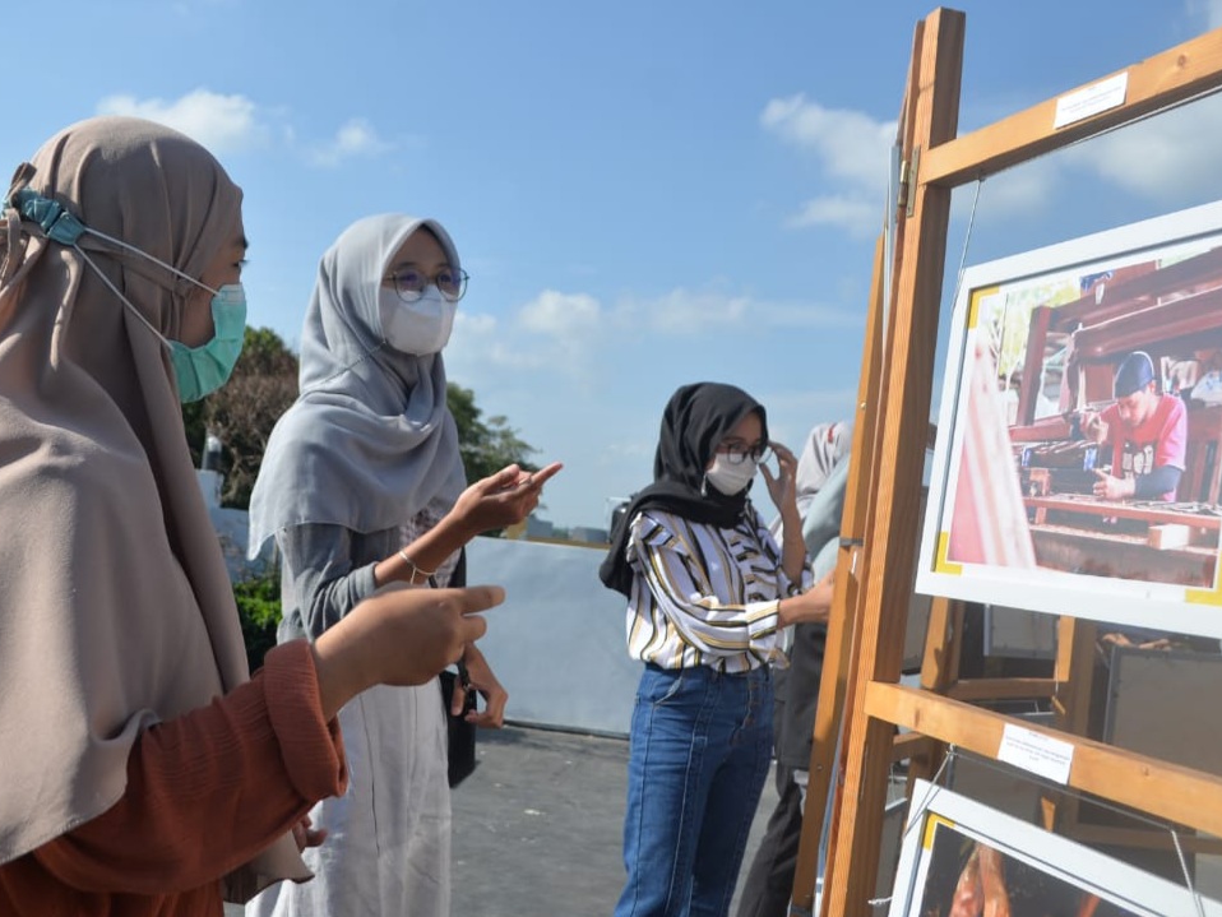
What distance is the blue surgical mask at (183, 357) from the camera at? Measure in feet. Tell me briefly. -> 5 feet, roughly.
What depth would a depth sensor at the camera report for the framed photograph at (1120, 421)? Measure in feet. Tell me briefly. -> I'd estimate 5 feet.
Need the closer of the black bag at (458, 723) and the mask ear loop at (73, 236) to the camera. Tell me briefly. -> The mask ear loop is in front.
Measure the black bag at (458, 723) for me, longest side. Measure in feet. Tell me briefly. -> It comes to about 1 foot.
